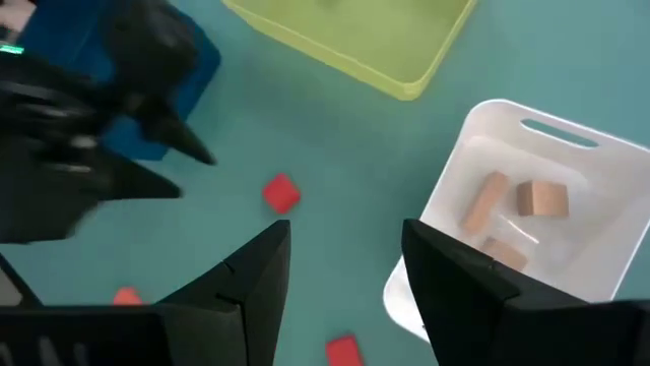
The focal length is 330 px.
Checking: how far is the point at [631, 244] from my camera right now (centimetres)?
23.0
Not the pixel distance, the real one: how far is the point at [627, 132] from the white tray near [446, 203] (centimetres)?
17.3
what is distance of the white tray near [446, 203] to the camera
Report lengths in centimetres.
33.4
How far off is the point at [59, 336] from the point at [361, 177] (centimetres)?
33.7
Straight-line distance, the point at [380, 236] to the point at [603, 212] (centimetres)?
19.5
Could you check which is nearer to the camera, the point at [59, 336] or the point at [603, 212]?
point at [59, 336]
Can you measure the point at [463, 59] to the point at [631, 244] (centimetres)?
22.1
